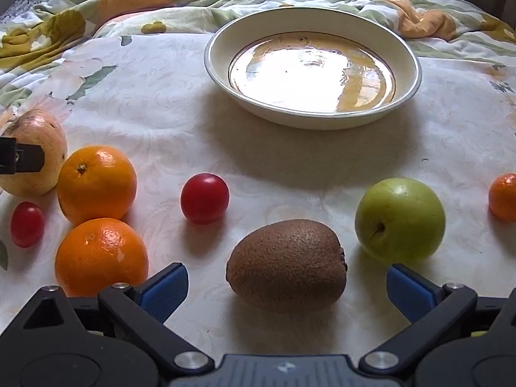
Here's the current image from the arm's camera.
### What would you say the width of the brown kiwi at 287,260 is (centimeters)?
~6.3 centimetres

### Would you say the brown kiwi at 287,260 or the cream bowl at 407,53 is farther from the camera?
the cream bowl

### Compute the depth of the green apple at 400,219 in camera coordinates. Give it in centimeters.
~16.3 centimetres

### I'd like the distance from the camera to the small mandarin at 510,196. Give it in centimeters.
~19.5 centimetres

